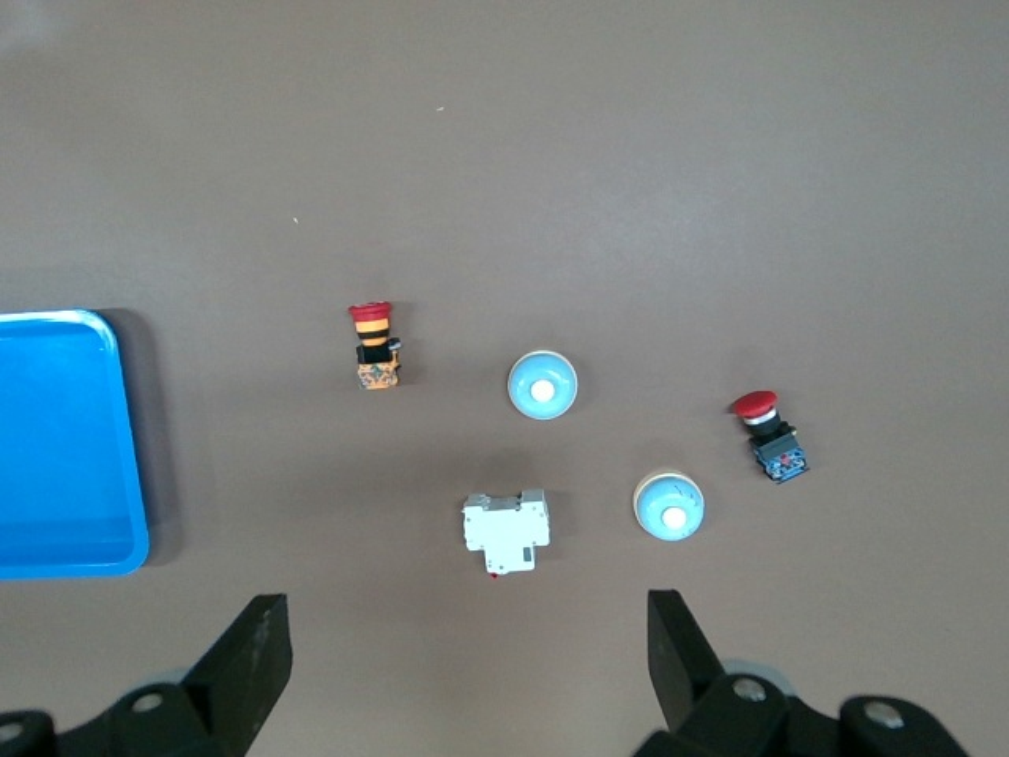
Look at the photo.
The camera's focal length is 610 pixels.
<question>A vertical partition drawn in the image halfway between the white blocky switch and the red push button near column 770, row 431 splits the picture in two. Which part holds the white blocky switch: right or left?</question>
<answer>left</answer>
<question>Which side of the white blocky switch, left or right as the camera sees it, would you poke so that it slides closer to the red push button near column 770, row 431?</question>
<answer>left</answer>
